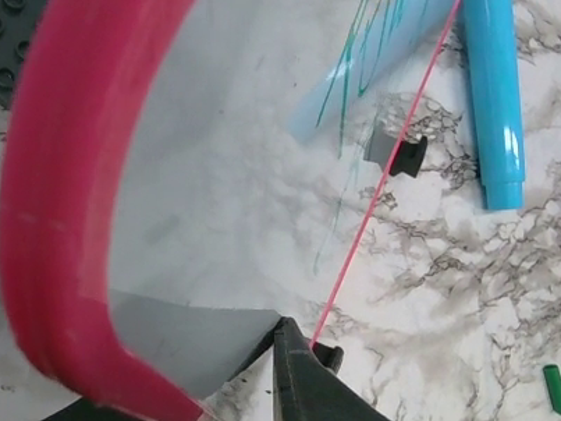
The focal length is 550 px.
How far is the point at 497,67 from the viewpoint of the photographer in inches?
16.40

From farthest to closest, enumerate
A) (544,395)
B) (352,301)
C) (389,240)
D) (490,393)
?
(544,395)
(490,393)
(389,240)
(352,301)

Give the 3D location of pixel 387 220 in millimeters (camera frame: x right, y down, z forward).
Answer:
(72, 8, 373)

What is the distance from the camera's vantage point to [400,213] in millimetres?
381

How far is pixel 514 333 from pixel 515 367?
2.7 cm

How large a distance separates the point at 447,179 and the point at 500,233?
0.239 feet

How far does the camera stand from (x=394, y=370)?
35.8 cm

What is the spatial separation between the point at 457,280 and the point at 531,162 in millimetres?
147

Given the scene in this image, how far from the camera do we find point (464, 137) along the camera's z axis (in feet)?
1.417

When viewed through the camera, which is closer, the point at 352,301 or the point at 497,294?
the point at 352,301

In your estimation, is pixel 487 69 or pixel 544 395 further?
pixel 544 395

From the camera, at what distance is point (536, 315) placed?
459 millimetres

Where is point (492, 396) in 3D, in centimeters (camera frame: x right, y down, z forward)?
(16.2, 14.3, 41.3)

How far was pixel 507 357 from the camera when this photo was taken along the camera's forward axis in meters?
0.430

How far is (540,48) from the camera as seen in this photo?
512 mm

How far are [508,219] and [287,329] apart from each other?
1.224 feet

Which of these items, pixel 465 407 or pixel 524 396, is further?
pixel 524 396

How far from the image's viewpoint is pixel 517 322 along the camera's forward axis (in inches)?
17.42

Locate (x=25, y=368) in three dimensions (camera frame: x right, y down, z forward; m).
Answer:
(-0.113, 0.070, 0.231)

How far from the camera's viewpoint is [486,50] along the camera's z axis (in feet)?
1.375

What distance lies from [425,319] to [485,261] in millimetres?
83

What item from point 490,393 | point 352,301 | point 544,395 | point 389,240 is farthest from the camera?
point 544,395

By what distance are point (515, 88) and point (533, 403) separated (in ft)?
0.824
